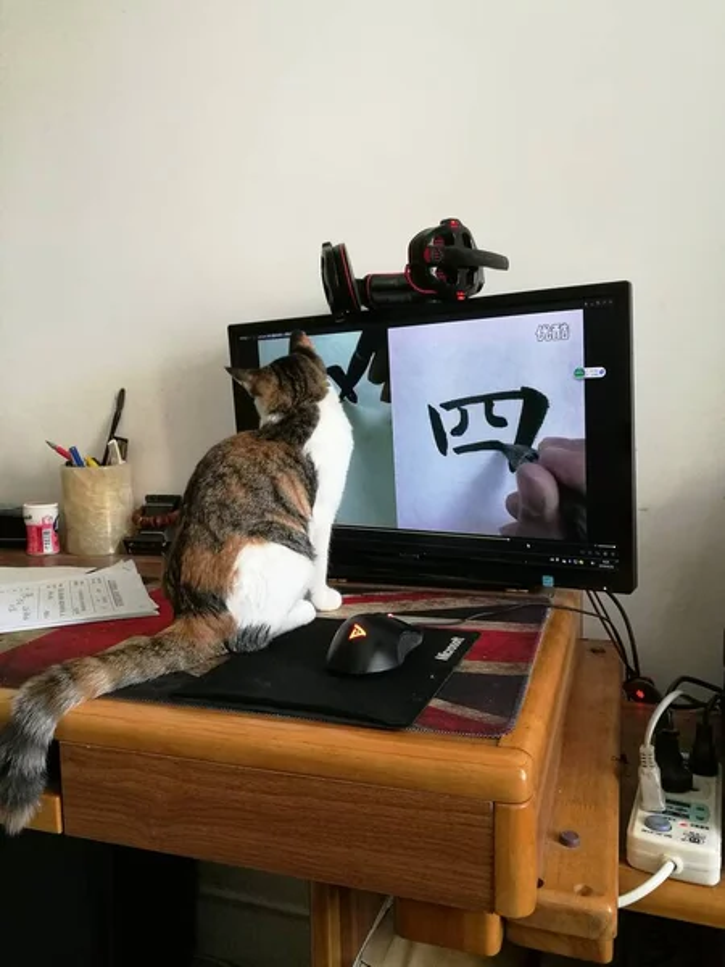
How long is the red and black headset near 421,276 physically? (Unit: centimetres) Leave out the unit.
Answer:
21.3
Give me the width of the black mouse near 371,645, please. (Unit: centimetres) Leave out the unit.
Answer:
5.7
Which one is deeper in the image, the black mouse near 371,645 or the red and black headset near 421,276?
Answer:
red and black headset
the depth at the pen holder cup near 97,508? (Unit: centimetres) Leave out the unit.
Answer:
145.2
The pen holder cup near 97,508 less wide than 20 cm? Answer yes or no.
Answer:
Yes.
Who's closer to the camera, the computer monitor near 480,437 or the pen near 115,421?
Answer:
computer monitor
